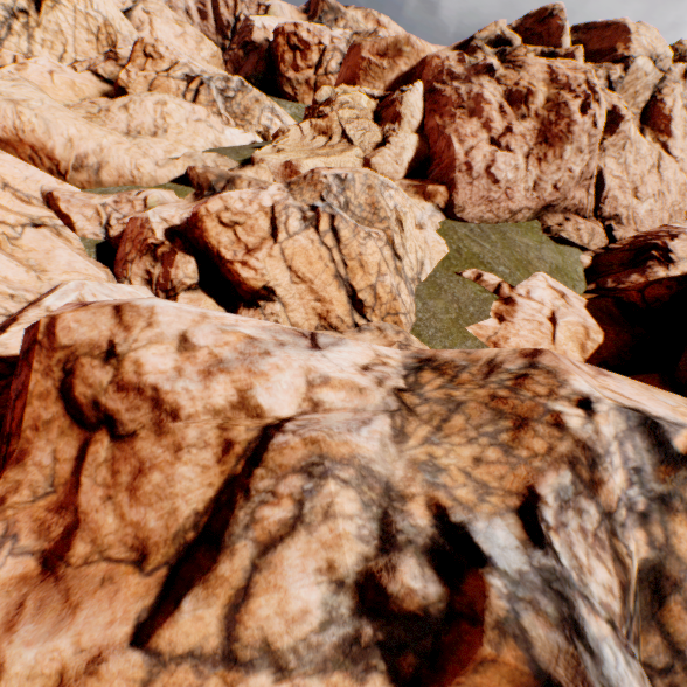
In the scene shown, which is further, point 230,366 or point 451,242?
point 451,242

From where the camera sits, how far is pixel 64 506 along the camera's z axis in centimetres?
385

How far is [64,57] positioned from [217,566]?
49.8 metres

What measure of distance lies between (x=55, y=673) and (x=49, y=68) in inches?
1512

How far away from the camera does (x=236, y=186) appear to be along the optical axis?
1154cm

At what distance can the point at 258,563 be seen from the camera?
3127mm

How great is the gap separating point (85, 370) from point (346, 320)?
6.27m

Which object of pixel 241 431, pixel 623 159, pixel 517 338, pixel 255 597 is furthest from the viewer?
pixel 623 159

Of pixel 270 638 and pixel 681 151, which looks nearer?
pixel 270 638

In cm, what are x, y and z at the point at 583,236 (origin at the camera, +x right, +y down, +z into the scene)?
(876, -392, 1354)

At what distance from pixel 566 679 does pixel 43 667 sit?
3706 mm

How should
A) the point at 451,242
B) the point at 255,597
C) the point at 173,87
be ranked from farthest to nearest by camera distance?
the point at 173,87, the point at 451,242, the point at 255,597

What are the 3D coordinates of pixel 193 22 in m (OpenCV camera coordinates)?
(-31.25, -66.73, 75.51)

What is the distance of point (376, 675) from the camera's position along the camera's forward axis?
2721mm

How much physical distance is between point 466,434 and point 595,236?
1381 centimetres

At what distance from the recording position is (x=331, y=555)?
3.00m

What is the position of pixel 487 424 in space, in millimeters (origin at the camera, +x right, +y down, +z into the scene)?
(1495, 836, 3912)

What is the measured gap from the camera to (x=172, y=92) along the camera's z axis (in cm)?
2753

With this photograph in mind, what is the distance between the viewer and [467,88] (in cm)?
1420

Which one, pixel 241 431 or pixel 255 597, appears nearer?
pixel 255 597

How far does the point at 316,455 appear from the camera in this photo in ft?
11.2

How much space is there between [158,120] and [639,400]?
16862 mm

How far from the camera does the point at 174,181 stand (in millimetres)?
12239
